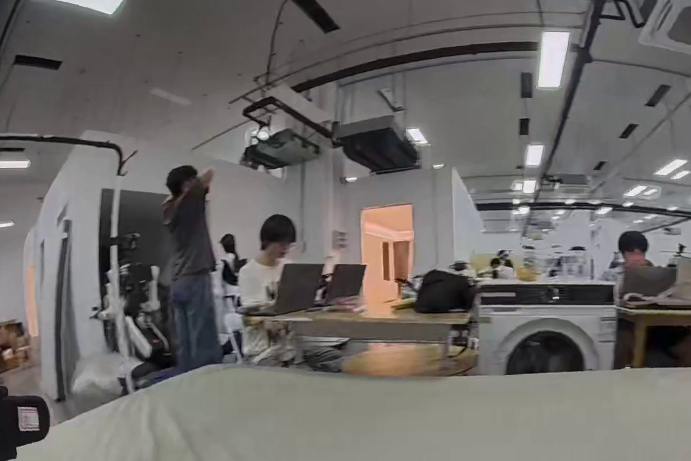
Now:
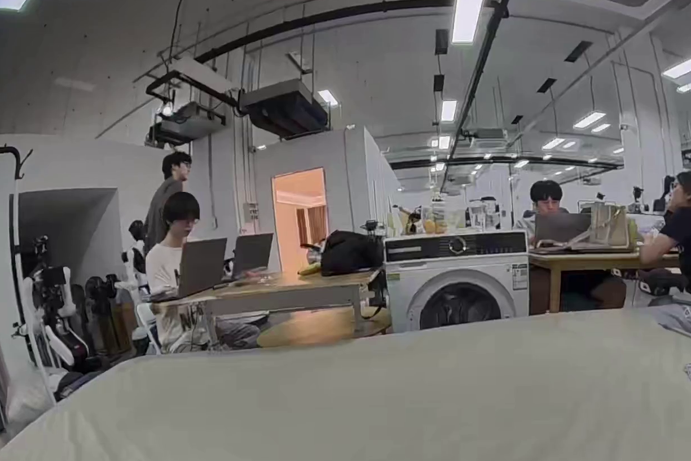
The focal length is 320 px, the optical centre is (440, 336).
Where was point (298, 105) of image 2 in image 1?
[389, 141]
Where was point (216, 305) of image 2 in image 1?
[304, 326]
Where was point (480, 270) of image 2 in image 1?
[569, 320]
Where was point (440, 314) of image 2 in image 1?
[522, 359]
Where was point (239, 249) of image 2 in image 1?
[334, 276]
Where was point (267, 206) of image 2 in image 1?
[355, 237]
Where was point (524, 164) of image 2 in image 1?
[607, 211]
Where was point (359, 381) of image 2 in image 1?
[454, 418]
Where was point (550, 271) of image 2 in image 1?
[635, 325]
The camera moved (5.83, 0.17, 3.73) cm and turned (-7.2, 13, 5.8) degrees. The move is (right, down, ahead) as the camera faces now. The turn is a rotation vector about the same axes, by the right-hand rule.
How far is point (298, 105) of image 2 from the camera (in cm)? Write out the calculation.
In image 1: (389, 141)
Lens distortion: too large to triangulate
Depth ≈ 395.5 cm
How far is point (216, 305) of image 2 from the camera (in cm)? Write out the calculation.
In image 1: (304, 326)
Lens distortion: too large to triangulate
Depth ≈ 118.5 cm
